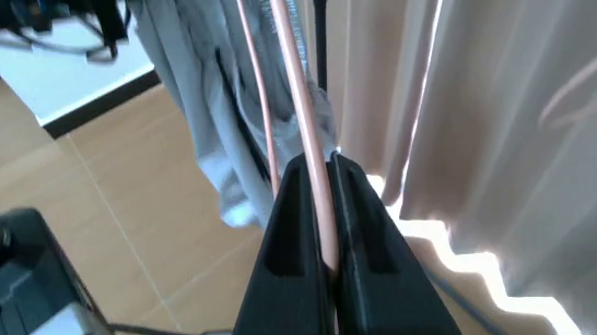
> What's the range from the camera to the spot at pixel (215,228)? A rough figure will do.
About 127 centimetres.
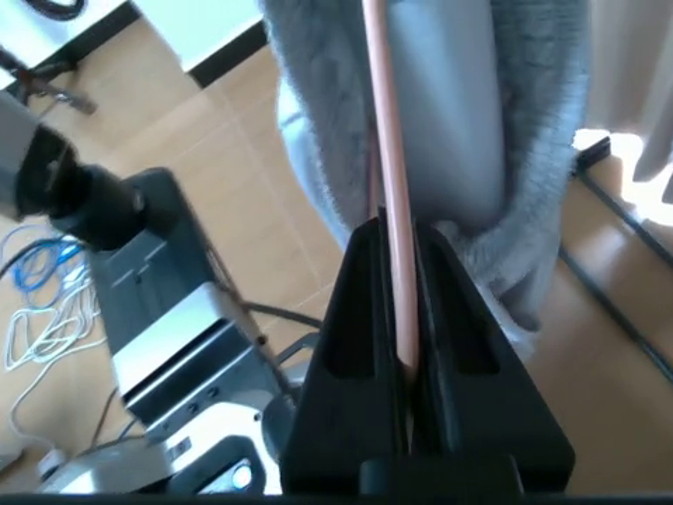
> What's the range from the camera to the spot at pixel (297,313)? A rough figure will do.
About 124 centimetres.
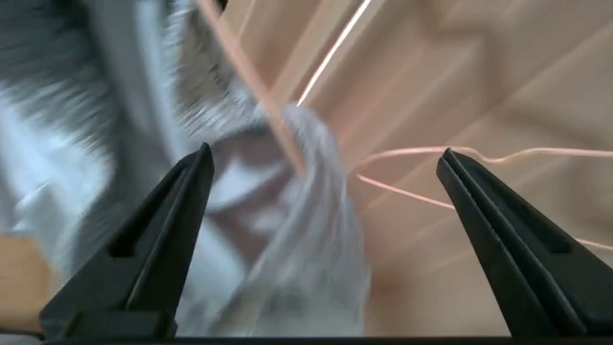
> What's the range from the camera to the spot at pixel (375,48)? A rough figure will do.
About 48 centimetres.
